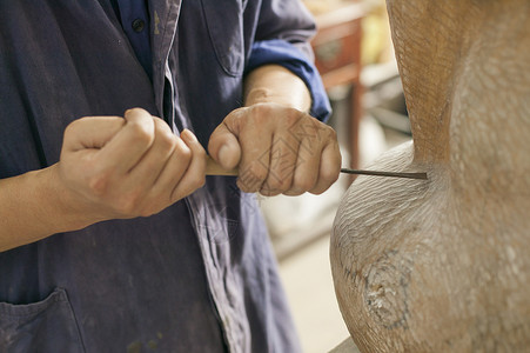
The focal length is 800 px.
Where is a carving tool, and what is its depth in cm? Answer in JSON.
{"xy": [377, 173], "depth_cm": 58.7}
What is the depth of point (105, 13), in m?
0.640
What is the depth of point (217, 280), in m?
0.757
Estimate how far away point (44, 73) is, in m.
0.636
